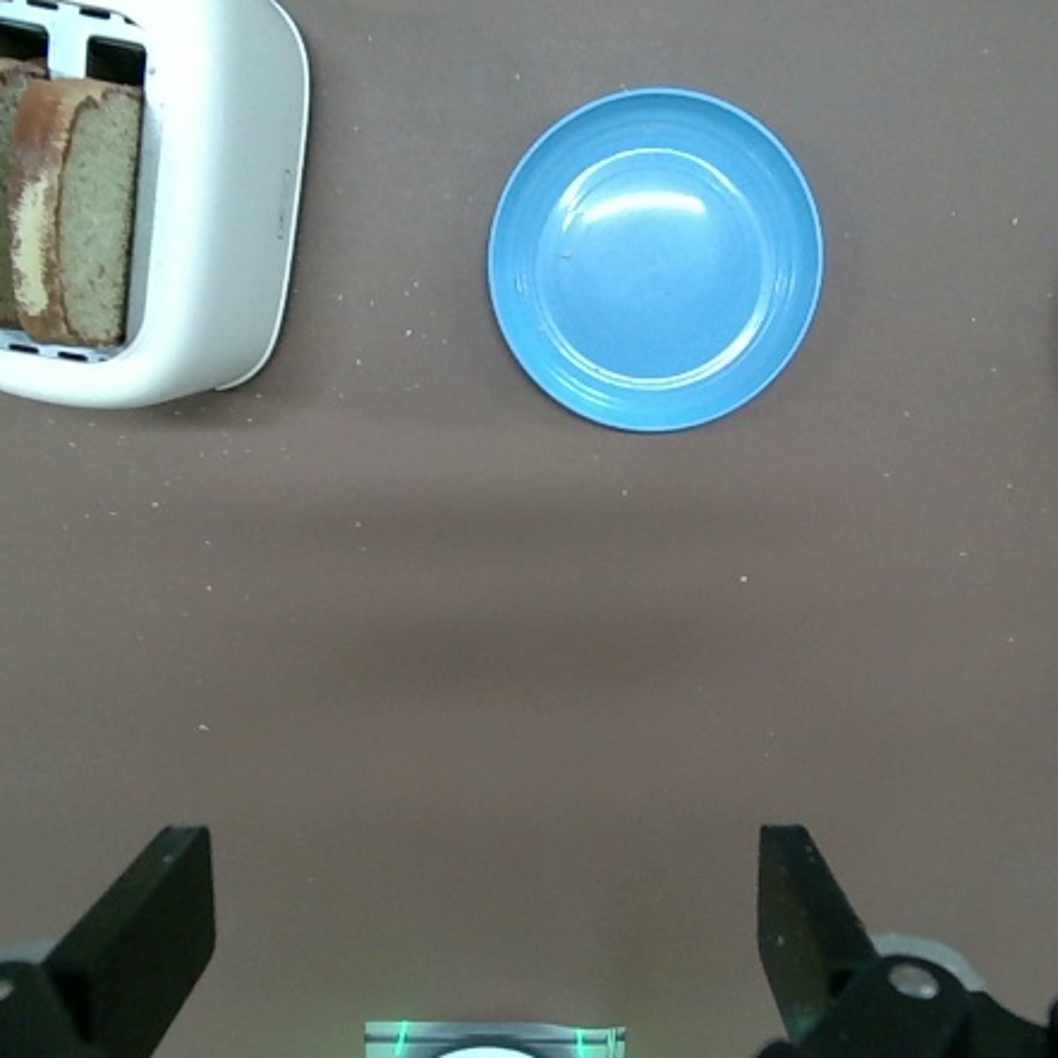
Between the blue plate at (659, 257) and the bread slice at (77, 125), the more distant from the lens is the blue plate.
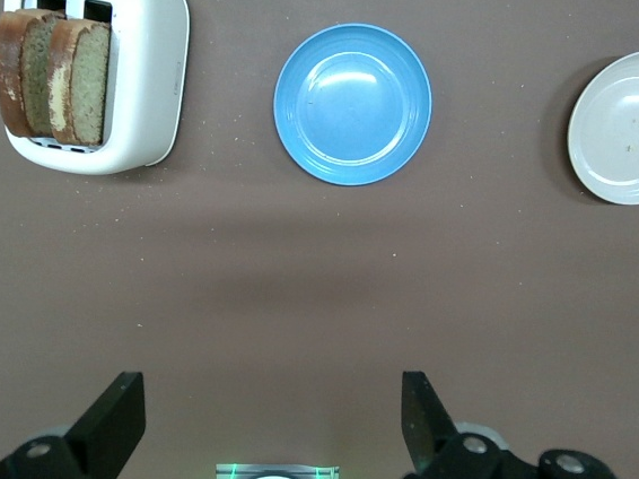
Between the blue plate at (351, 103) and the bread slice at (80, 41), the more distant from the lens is the blue plate.
